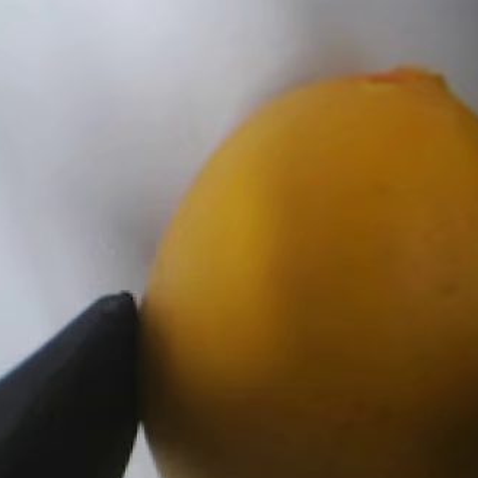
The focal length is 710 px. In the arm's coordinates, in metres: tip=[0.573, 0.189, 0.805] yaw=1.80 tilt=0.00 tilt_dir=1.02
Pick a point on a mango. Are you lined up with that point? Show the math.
Mango: pixel (341, 318)
Spot straight below the gripper: (335, 371)
Error right in the picture ≈ 0.000 m
Error up in the picture ≈ 0.024 m
Picture right, in the arm's axes = (cos(yaw), sin(yaw)) = (cos(1.80), sin(1.80)) = (-0.227, 0.974)
Picture up, in the arm's axes = (-sin(yaw), cos(yaw)) = (-0.974, -0.227)
Move = error right × picture right + error up × picture up = 0.000 × (-0.227, 0.974) + 0.024 × (-0.974, -0.227) = (-0.023, -0.005) m
Target = tip + move = (0.573, 0.189) + (-0.023, -0.005) = (0.550, 0.184) m
Distance to move = √((-0.023)² + (-0.005)²) = 0.024 m
Lined up (within 0.02 m)? 0.024 ≥ 0.02, so no
